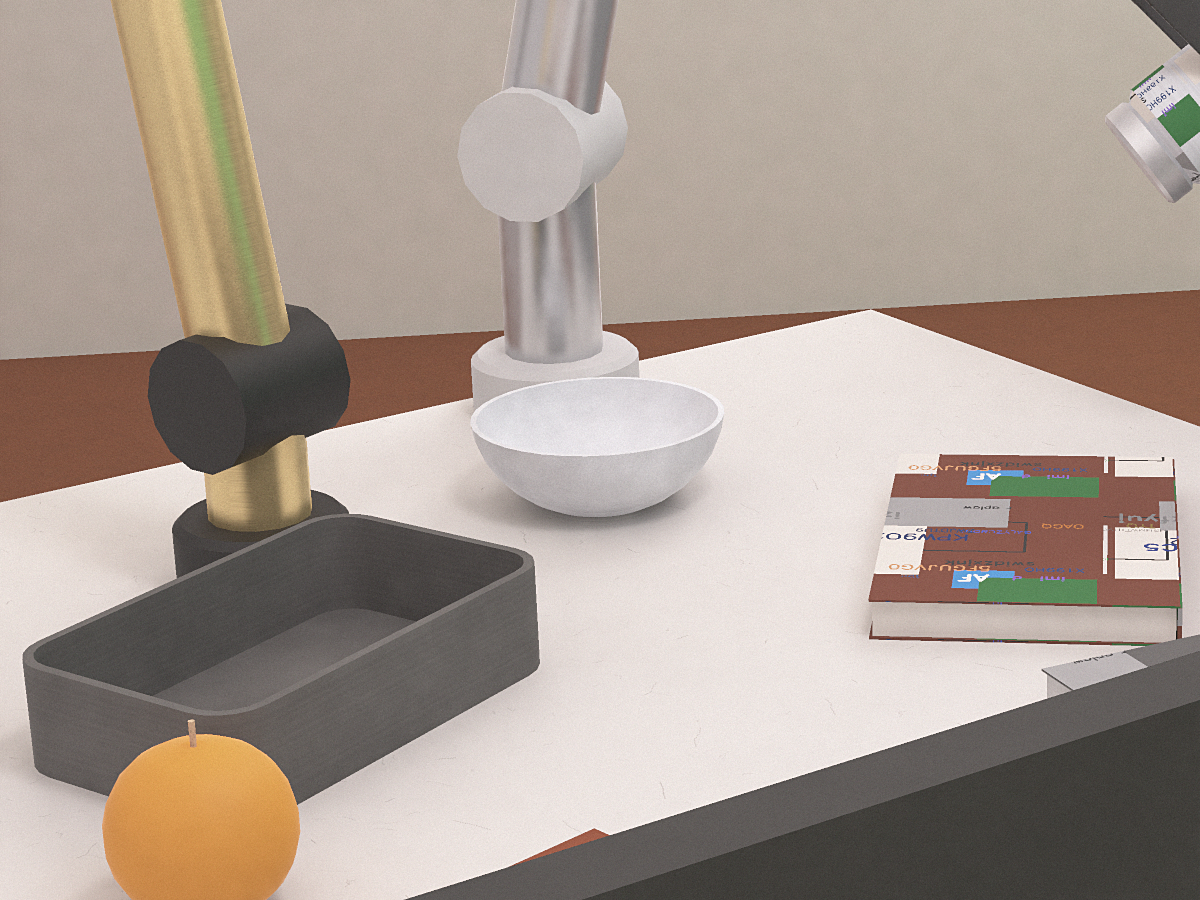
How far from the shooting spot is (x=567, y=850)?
0.57 meters

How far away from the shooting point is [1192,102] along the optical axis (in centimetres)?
145.4

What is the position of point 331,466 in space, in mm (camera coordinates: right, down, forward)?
(-145, 9, 1578)

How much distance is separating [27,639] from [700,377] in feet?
1.61

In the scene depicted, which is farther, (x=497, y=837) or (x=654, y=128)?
(x=654, y=128)

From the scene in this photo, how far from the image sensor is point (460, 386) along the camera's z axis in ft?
13.51

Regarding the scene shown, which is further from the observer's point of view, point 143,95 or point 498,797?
point 143,95

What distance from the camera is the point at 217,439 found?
1357 millimetres

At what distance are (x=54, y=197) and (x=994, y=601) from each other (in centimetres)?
315.7

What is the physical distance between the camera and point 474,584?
132.3 centimetres

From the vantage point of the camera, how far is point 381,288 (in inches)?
171.07

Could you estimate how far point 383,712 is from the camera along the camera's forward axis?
121.3cm

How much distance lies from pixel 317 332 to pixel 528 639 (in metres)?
0.20

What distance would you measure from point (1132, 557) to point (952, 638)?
10.0 centimetres

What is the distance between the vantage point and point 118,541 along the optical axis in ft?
4.86

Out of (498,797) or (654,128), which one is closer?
(498,797)

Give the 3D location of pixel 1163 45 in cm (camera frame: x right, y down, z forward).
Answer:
(83.1, -59.7, 429.9)
